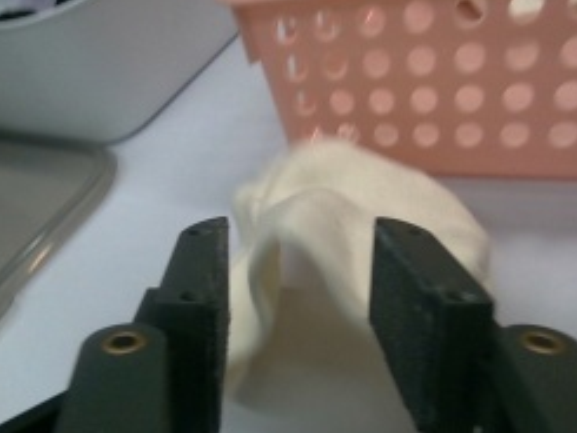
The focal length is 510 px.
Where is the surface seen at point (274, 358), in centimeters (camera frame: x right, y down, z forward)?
(-0.5, 4.6, 16.5)

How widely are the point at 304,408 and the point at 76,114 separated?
0.205 metres

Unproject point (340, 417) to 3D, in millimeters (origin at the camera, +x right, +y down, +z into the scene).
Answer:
(15, 58, 146)

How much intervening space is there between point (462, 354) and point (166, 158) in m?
0.218

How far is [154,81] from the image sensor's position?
0.290 m

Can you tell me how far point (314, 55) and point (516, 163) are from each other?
0.274ft

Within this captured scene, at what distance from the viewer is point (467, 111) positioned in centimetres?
18.2

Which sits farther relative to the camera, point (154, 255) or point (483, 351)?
point (154, 255)

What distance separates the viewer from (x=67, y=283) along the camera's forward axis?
215mm

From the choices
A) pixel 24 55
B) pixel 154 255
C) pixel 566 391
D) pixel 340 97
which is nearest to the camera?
pixel 566 391

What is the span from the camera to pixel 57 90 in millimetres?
263

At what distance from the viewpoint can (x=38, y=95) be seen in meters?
0.272

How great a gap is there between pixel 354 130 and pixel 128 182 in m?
0.122

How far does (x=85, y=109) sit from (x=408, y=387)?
0.242 meters

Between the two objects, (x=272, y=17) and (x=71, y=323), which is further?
(x=71, y=323)

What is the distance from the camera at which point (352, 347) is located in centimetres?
16.1

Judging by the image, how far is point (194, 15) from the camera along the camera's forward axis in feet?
1.013

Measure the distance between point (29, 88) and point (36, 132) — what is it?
0.137 ft

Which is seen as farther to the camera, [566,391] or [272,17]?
[272,17]

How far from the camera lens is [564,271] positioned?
0.165 meters

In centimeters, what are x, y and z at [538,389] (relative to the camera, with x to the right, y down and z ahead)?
(3.0, 2.1, 6.2)

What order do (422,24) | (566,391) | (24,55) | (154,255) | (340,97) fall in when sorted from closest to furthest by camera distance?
(566,391) < (422,24) < (340,97) < (154,255) < (24,55)

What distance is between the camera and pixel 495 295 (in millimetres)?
165
